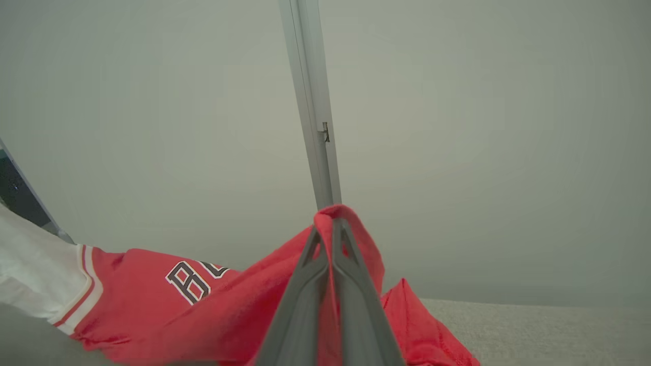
What is the depth value of the spot at pixel (201,29), in metres?
Answer:
0.455
Which is closest to the camera between the spot at pixel (414,166) and the spot at pixel (505,102)?
Answer:
spot at pixel (505,102)
Which one is deeper in the image, the spot at pixel (149,142) or the spot at pixel (502,85)?
Answer:
spot at pixel (149,142)
More than 0.3 metres between the camera and the spot at pixel (296,141)?
Answer:
Yes
I want to know how far the spot at pixel (140,184) is from the camera. Report lengths in metres.
Answer:
0.699
